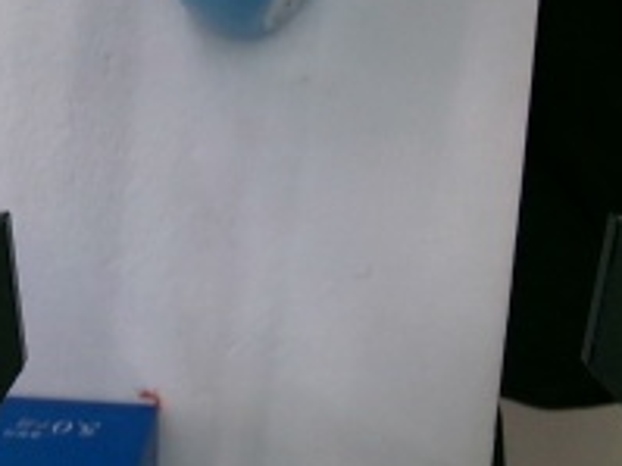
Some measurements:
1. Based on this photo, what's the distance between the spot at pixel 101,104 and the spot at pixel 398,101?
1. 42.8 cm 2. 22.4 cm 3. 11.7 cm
3
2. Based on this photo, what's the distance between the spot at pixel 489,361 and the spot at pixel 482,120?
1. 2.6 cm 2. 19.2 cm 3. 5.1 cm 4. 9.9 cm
4
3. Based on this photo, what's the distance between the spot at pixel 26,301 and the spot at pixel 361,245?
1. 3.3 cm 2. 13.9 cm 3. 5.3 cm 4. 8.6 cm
2
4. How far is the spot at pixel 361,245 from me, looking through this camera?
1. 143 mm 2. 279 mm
2
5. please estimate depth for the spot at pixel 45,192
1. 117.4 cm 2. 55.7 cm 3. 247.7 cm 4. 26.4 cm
4
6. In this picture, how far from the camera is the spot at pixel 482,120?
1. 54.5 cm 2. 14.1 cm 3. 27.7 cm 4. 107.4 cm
3
